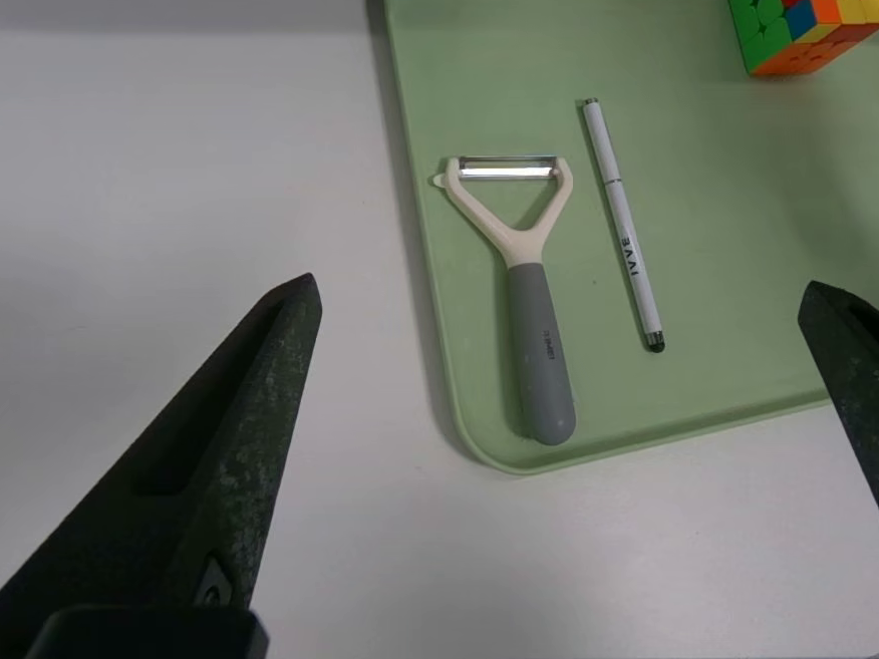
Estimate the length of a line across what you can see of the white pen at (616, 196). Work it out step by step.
Actual size ~ 13.8 cm
Opposite edges: (590, 99), (658, 351)
Apparent size = sqrt((658 - 590)**2 + (351 - 99)**2) = 261 px
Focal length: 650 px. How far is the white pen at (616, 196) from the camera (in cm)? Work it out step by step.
Distance from the camera = focal length * actual size / apparent size = 650 * 13.8 / 261 = 34.4 cm
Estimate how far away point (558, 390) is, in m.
0.294
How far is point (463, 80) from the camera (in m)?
0.332
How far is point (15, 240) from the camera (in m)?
0.257
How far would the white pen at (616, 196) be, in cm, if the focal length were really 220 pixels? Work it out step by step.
Distance from the camera = focal length * actual size / apparent size = 220 * 13.8 / 261 = 11.6 cm
